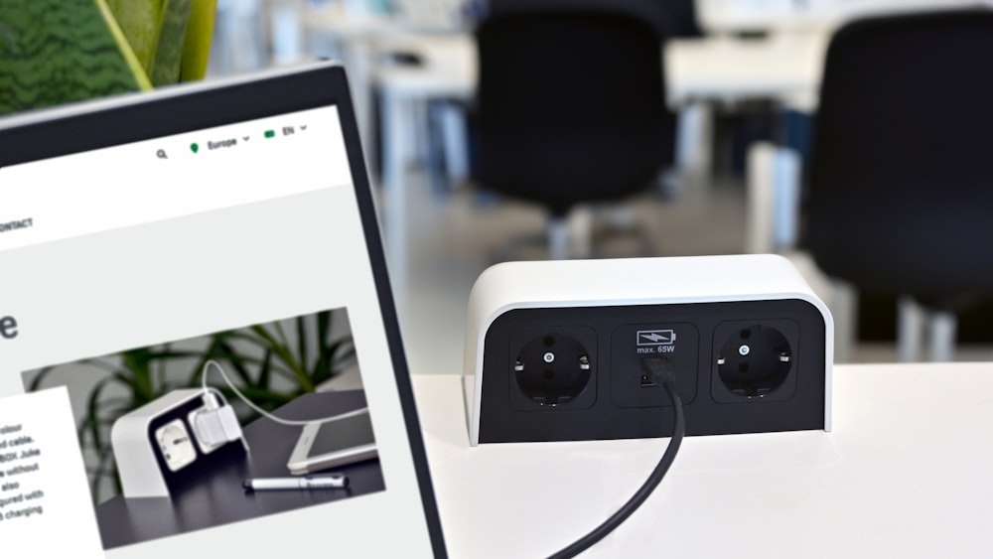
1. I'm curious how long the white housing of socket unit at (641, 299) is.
200 millimetres, roughly.
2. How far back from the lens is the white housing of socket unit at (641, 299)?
I'd say 854 millimetres.
